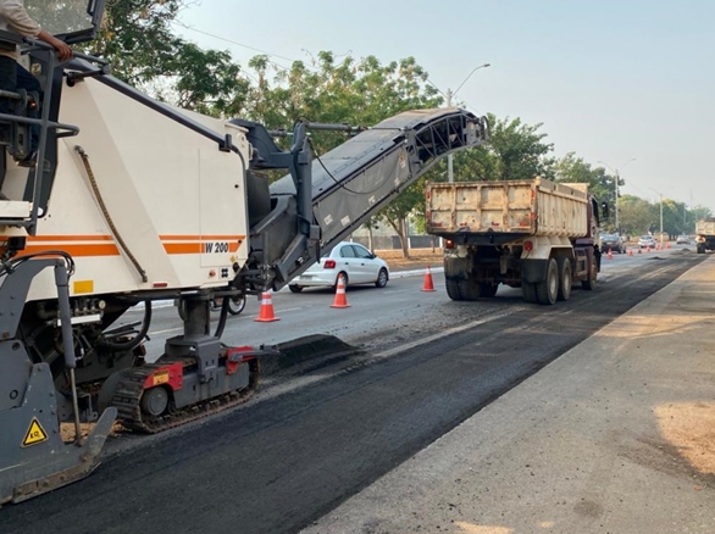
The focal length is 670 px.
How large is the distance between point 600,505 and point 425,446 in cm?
148

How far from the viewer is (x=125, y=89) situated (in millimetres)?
4837

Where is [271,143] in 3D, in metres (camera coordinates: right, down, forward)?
(-0.85, -1.22, 6.55)

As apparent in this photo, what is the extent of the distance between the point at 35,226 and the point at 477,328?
8.21m

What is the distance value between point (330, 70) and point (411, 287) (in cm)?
1496

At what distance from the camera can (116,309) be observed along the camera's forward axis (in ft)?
17.7

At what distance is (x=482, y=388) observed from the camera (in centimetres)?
710

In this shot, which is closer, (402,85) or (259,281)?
(259,281)

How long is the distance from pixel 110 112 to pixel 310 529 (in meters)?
3.10

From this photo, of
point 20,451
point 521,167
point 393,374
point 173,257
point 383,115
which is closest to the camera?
point 20,451

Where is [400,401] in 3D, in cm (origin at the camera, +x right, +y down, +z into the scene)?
(43, 133, 660)

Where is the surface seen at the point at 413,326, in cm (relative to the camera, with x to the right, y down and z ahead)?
(97, 103, 1161)

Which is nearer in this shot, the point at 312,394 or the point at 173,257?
the point at 173,257

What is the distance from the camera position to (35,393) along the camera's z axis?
414 centimetres

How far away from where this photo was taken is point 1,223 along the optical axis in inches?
156

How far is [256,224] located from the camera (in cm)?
646

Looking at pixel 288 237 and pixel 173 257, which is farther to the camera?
pixel 288 237

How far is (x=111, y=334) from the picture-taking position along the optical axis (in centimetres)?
595

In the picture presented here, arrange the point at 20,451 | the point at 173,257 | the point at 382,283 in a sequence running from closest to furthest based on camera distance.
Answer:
the point at 20,451 → the point at 173,257 → the point at 382,283

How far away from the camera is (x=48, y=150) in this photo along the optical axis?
14.1 feet

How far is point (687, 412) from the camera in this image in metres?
6.19

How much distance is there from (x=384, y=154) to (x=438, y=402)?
358cm

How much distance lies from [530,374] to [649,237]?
2930 inches
